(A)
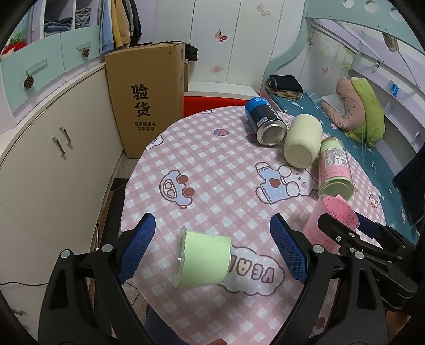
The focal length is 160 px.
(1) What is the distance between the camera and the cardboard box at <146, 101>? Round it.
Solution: Approximately 34 inches.
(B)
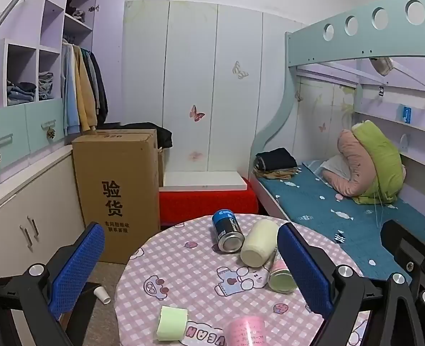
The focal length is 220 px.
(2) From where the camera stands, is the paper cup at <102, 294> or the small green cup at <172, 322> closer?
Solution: The small green cup sits closer.
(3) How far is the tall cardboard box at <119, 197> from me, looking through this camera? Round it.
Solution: Around 44 inches.
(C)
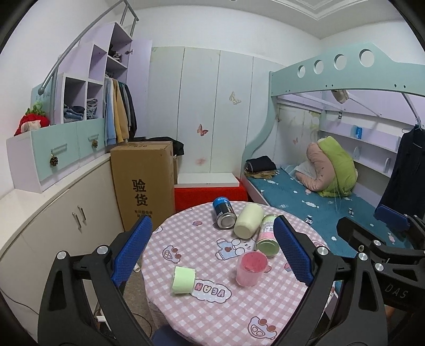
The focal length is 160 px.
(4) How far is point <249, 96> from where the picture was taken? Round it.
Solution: 67 inches from the camera.
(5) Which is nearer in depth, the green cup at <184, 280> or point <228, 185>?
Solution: Pretty sure it's the green cup at <184, 280>.
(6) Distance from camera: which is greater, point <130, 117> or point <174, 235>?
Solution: Point <130, 117>, it's more distant.
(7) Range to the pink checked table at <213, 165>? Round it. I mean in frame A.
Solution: I'd estimate 11 inches.
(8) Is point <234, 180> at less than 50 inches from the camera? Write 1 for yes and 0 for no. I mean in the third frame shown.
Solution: 0
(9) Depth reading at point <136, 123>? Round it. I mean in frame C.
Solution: 59 inches.
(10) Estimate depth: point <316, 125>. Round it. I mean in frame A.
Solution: Point <316, 125> sits about 11 inches away.
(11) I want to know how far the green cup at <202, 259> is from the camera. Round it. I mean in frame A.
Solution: 5 inches or so.
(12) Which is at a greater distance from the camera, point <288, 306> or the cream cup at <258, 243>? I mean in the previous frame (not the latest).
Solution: It would be the cream cup at <258, 243>.
